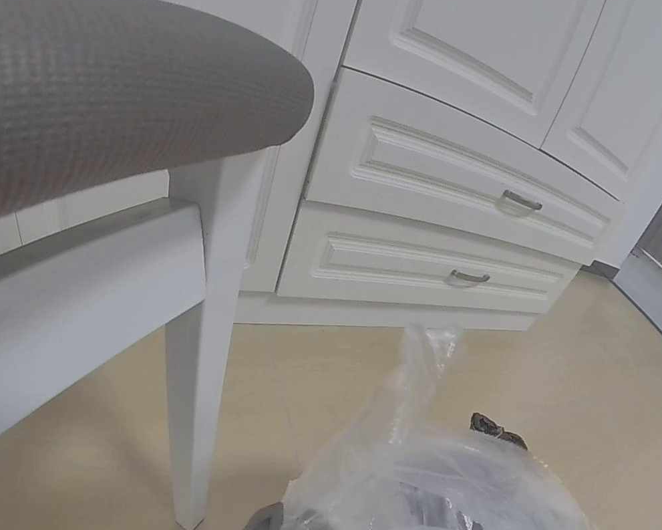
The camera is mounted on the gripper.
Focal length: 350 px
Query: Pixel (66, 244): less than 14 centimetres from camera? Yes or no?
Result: yes
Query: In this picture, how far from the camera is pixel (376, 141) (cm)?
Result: 47.1
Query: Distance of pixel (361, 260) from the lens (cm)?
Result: 60.1
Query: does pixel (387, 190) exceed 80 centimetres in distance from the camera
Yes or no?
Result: no
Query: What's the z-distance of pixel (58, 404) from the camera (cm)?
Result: 36.2
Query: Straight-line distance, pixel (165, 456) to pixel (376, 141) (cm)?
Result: 50.3
